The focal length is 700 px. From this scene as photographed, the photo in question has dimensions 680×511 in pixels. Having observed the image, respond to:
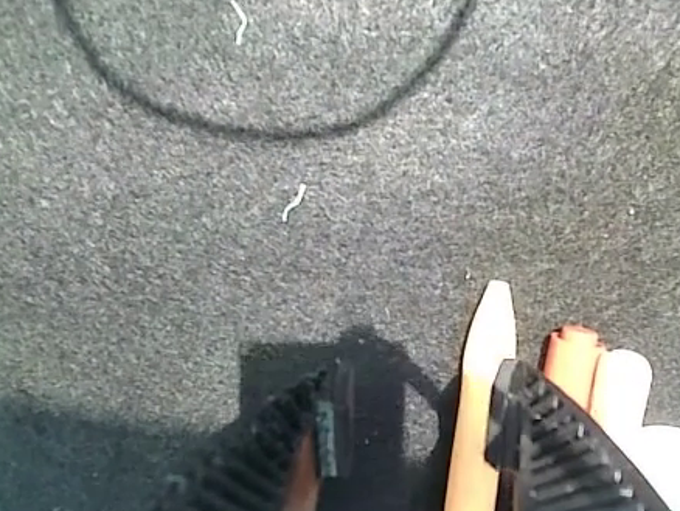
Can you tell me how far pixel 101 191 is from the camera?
0.166m

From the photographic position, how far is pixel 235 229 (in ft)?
0.542

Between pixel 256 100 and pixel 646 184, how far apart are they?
3.55 inches

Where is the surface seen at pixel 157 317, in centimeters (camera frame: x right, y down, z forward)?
(-4.3, 1.5, 16.9)

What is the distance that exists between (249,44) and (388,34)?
0.031 meters

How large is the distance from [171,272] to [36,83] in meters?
0.051

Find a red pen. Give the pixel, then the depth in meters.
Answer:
(573, 351), 0.158 meters

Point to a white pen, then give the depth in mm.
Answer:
[634, 378], 156 mm

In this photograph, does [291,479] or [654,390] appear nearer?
[291,479]

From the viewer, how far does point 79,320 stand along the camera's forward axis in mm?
170

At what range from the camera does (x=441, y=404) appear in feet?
0.548

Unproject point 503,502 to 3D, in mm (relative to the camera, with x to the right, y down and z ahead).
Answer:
(40, 60, 168)

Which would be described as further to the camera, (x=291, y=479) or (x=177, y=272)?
(x=177, y=272)

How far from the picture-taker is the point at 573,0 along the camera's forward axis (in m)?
0.154

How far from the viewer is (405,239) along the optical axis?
0.534ft

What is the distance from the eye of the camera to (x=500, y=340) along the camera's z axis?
0.160 meters

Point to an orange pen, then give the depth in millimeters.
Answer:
(471, 471), 158 millimeters

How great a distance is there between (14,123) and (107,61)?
0.085 feet

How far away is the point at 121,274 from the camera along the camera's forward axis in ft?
0.552
